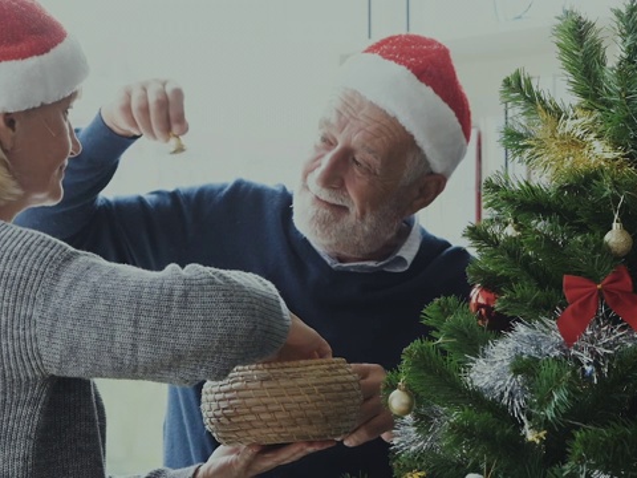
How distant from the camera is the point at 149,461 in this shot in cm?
227

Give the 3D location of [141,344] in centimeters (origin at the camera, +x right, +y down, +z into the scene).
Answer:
(-16, 10, 99)

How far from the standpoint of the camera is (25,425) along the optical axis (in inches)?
40.9

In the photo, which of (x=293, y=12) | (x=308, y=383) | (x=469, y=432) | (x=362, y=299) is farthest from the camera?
(x=293, y=12)

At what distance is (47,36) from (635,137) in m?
0.64

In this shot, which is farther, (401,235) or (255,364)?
(401,235)

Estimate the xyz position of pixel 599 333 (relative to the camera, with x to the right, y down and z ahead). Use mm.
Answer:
(266, 90, 1020)

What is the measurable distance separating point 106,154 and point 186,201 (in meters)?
0.22

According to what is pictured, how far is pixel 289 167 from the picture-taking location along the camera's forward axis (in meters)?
2.31

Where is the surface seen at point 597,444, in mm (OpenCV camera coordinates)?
(232, 170, 894)

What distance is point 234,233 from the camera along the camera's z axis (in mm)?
1767

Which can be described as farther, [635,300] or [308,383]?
[308,383]

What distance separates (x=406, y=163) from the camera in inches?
69.3

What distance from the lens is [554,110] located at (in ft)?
3.88

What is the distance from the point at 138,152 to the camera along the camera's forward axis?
215 cm

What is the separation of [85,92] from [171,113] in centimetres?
69

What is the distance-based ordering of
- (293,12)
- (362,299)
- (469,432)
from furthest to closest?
(293,12), (362,299), (469,432)

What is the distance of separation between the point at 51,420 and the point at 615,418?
547mm

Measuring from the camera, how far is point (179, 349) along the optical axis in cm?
100

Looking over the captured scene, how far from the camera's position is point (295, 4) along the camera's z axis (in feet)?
7.45

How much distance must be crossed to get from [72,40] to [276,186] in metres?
0.67

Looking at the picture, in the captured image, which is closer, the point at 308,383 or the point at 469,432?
the point at 469,432

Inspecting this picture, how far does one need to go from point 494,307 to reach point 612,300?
5.5 inches
